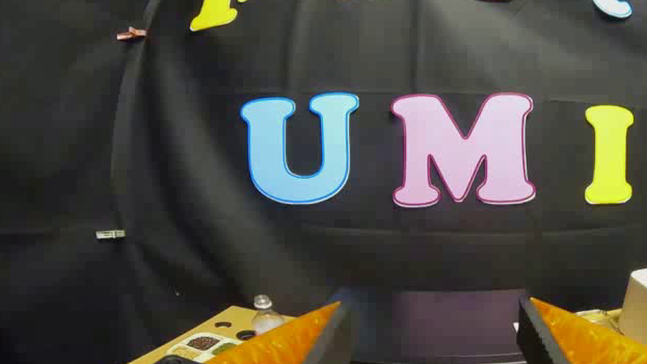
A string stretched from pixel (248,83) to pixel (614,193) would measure 1.077 meters.
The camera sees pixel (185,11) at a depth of 0.991 meters.
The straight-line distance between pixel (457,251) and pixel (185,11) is 1.227 meters.
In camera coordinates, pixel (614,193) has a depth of 0.657 meters.
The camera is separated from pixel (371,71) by 0.843 meters.
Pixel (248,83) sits 0.924 meters from the camera.
